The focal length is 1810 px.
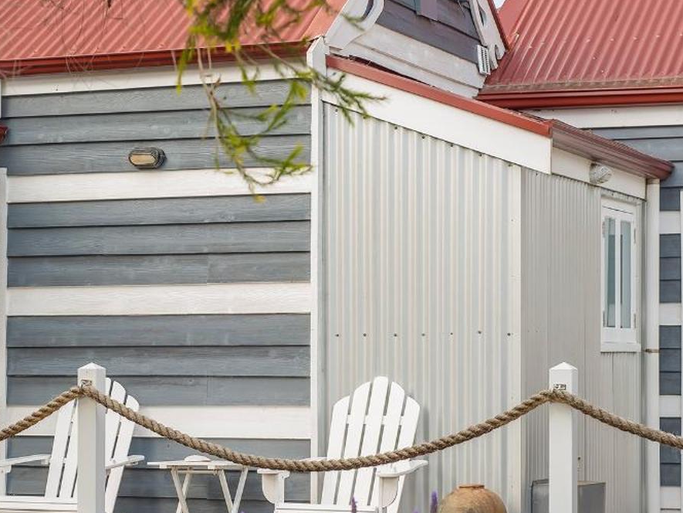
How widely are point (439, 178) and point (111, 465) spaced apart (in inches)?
86.2

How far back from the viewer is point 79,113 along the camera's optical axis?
9698 mm

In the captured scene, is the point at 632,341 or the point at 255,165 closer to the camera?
the point at 255,165

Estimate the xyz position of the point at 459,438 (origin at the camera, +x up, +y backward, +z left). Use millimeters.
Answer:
(-630, -6290, -409)

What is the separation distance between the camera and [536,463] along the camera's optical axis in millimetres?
9104

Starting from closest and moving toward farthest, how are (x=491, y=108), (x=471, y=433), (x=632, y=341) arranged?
1. (x=471, y=433)
2. (x=491, y=108)
3. (x=632, y=341)

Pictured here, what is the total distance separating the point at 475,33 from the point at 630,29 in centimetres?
114

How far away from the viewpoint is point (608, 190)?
10.4m

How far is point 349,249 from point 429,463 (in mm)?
1160

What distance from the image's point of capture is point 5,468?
9207mm

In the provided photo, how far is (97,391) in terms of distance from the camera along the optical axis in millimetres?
6925

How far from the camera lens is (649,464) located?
11.3 metres

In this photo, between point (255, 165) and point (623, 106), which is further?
point (623, 106)

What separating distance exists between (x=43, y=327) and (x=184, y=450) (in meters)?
1.04

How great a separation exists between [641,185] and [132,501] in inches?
148

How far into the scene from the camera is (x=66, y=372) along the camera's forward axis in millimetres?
9643

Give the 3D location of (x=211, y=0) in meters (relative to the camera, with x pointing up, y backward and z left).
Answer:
(0.62, -4.41, 0.32)

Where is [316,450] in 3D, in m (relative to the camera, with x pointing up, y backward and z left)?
(-0.98, -9.14, 0.12)

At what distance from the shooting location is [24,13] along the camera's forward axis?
10.3 meters

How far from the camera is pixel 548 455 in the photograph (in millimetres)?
9016

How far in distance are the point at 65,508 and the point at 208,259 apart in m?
1.55

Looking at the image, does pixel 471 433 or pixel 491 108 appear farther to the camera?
pixel 491 108

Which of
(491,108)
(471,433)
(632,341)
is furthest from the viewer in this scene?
(632,341)
